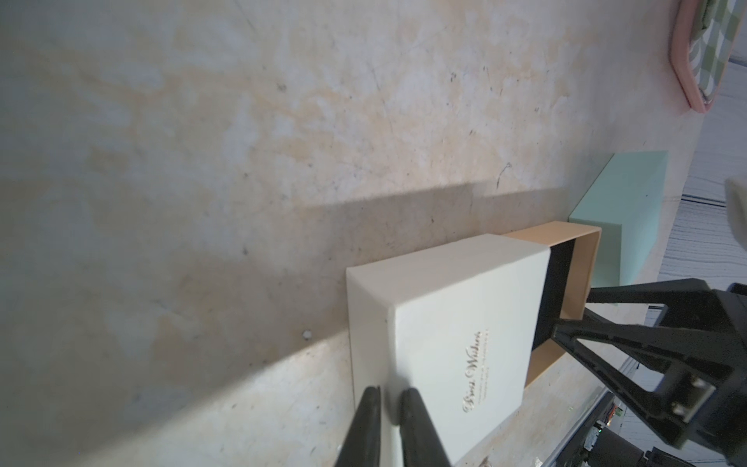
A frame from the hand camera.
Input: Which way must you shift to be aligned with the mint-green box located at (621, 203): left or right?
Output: right
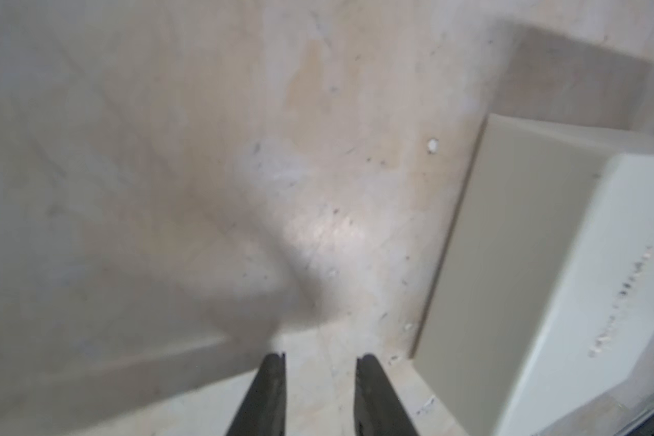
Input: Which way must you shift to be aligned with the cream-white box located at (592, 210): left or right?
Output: right
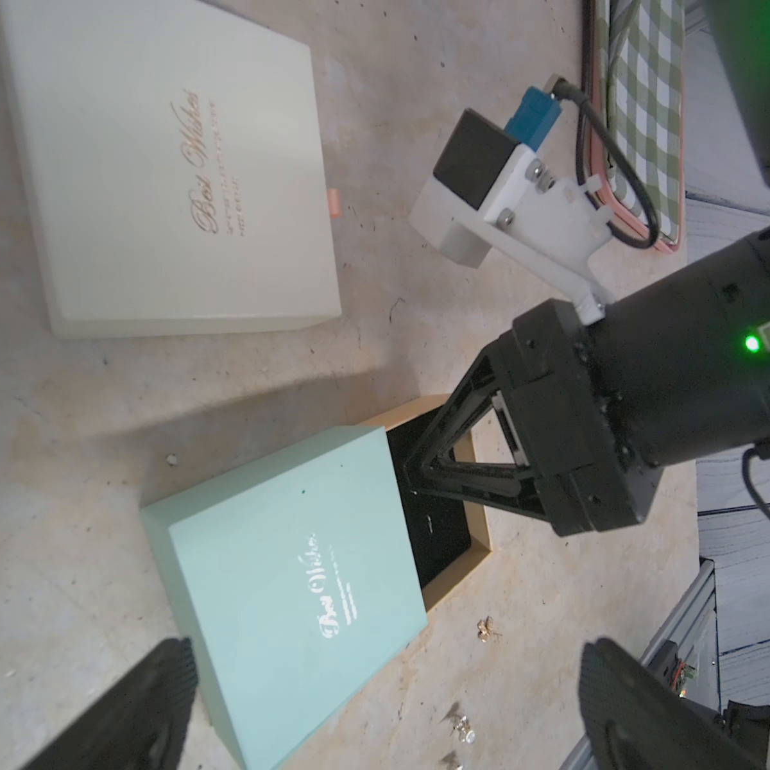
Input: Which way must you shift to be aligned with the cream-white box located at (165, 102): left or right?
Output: left
